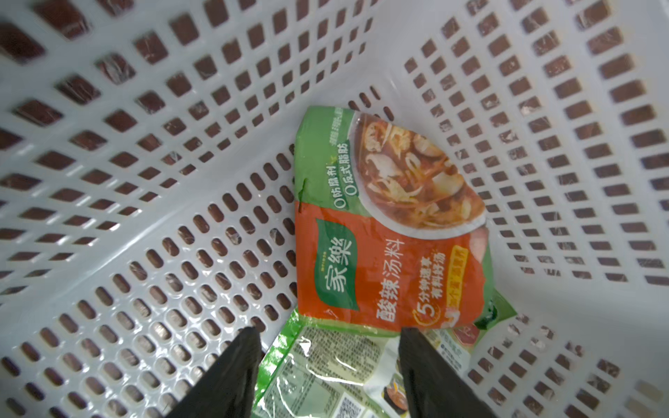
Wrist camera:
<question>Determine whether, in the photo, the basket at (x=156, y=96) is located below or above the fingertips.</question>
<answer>The basket at (x=156, y=96) appears above the fingertips in the photo.</answer>
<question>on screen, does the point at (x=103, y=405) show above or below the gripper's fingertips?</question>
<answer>The point at (x=103, y=405) appears below the gripper's fingertips in the image.</answer>
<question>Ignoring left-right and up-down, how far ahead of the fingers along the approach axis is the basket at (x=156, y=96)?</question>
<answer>Around 2.0 centimeters to go.</answer>
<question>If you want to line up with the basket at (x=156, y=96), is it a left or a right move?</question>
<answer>Confirmed: left.</answer>
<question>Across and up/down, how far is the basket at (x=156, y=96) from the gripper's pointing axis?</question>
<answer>It's 5.7 centimeters left and 8.3 centimeters up.</answer>
